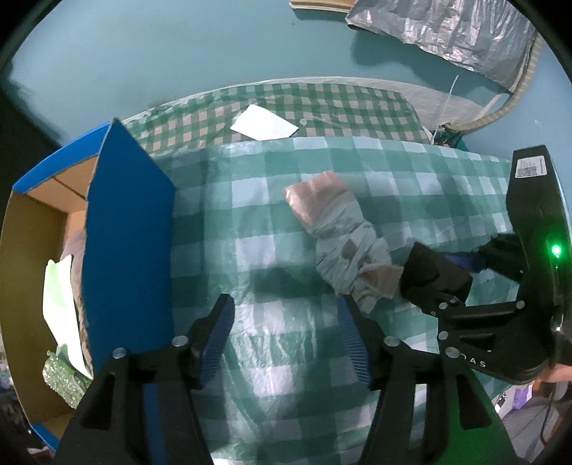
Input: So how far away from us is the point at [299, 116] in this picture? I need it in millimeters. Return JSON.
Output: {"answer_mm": 623}
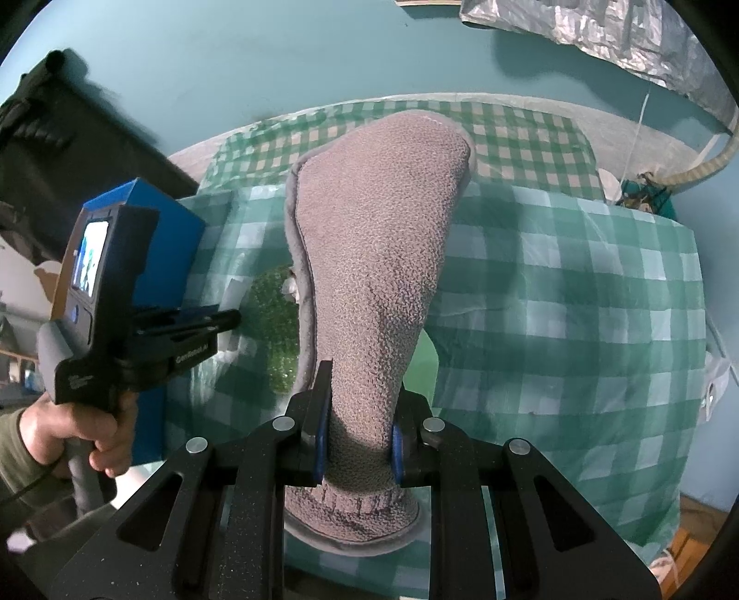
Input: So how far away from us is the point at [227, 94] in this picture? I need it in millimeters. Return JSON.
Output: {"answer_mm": 631}
